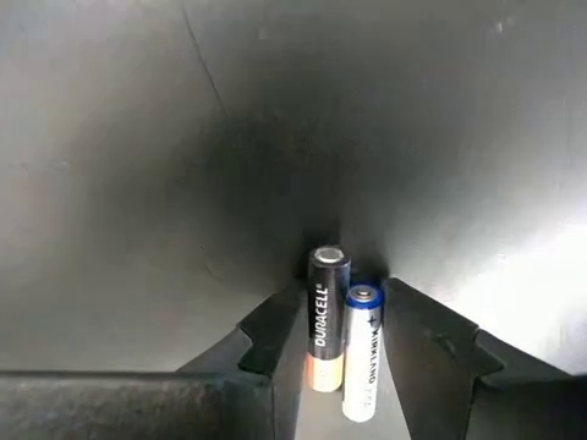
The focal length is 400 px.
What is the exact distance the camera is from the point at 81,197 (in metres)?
0.100

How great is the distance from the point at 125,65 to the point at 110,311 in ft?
0.225

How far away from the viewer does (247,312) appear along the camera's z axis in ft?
0.389

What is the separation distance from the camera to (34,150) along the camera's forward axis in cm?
9.5

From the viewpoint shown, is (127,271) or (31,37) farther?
(127,271)

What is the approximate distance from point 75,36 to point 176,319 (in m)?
0.077

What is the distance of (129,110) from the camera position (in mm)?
92

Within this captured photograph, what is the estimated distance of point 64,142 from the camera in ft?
0.309

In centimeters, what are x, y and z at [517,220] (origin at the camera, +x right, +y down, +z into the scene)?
(6.3, 0.0, 10.9)

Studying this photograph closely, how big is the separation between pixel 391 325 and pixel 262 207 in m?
0.044

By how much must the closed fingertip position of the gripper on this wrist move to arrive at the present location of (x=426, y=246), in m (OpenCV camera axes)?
(0.024, -0.013, 0.002)

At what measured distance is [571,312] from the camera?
0.411 ft

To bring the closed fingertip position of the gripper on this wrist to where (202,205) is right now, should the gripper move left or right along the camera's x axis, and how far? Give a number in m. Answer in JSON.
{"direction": "left", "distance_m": 0.037}

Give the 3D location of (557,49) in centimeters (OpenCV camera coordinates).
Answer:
(6.1, -4.0, 9.0)

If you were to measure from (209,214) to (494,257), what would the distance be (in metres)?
0.082

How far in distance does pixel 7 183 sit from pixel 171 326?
0.187 feet

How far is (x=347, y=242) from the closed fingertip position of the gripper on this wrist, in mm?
14

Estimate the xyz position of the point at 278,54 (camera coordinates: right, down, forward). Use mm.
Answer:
(-3, -37, 88)

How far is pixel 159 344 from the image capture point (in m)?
0.122

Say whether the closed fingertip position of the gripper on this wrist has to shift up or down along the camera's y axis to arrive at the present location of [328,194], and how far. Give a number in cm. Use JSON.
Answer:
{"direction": "up", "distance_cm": 2.7}

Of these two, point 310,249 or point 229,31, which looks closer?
point 229,31

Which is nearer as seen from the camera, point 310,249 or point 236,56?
point 236,56

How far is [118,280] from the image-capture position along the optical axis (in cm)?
11.1

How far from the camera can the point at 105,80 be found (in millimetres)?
89

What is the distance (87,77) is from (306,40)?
49 millimetres
